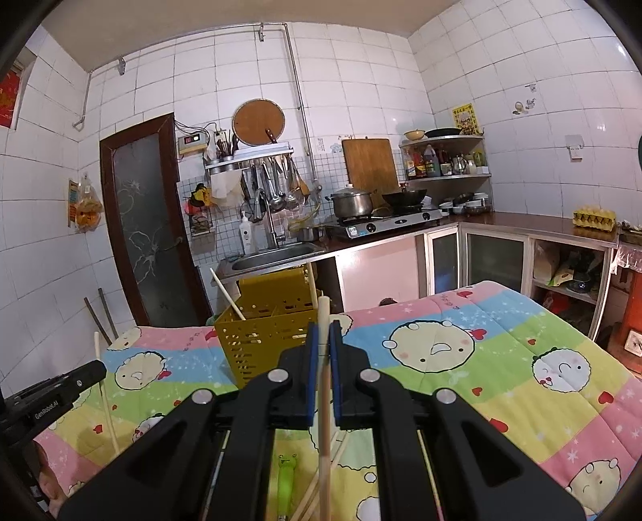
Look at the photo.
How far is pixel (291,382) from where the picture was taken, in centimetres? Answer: Maybe 7.3 cm.
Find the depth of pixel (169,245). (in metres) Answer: Looks like 1.473 m.
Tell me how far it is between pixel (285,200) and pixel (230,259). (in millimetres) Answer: Around 523 mm.
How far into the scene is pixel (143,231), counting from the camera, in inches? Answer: That's 54.8 in.
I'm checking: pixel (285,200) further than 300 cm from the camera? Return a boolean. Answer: False
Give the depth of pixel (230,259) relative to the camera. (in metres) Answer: I'd say 1.527 m.
